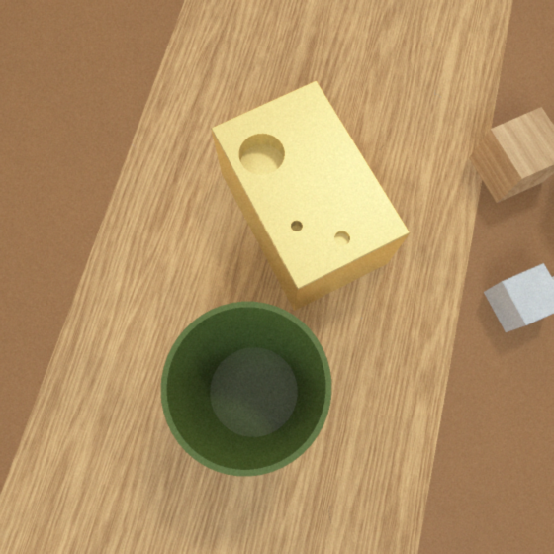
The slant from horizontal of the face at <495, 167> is 90 deg.
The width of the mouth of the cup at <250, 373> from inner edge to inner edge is 68 mm.
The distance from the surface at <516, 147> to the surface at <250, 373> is 196 mm.
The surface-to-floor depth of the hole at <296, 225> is 7 mm.
